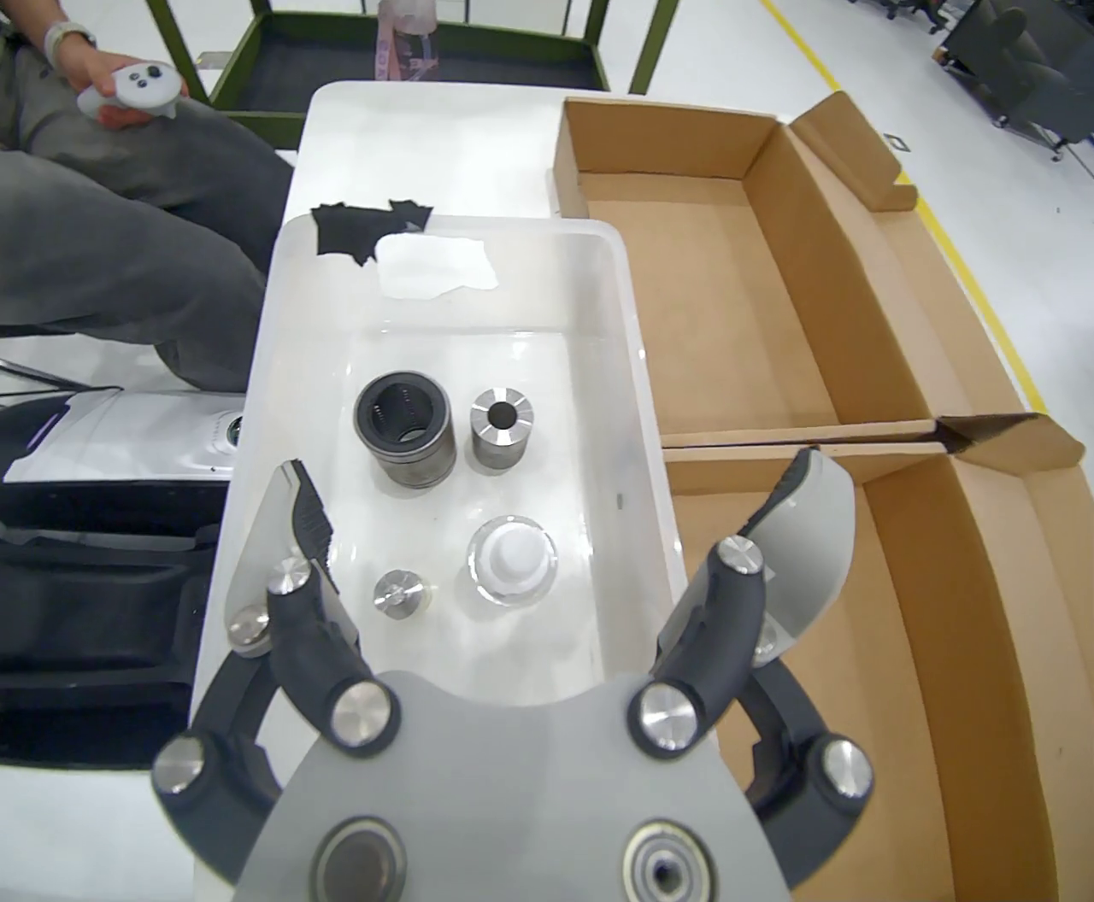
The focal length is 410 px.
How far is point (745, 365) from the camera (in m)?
0.336
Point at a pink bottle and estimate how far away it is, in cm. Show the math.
Pixel: (408, 23)
Edges: (377, 40), (434, 40)
Span in the image = 434 - 377 = 57 px
Actual span ~ 9.4 cm
Depth = focal length * actual span / span in the image = 410 * 9.4 / 57 = 67.6 cm
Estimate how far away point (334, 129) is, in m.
0.399
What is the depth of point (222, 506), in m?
0.537
